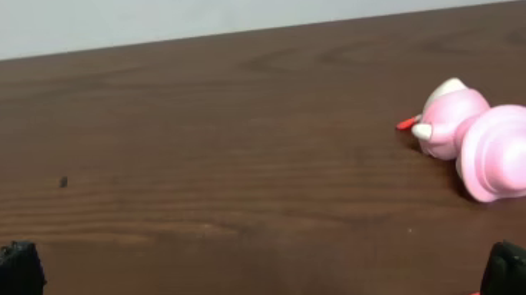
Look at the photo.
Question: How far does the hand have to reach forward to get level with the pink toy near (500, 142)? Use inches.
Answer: Roughly 7.2 in

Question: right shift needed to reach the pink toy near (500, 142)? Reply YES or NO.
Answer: YES

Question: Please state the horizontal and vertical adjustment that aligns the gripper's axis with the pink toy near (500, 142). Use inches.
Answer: Right: 6.2 in, down: 3.1 in

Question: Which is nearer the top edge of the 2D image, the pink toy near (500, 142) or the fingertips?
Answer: The pink toy near (500, 142)

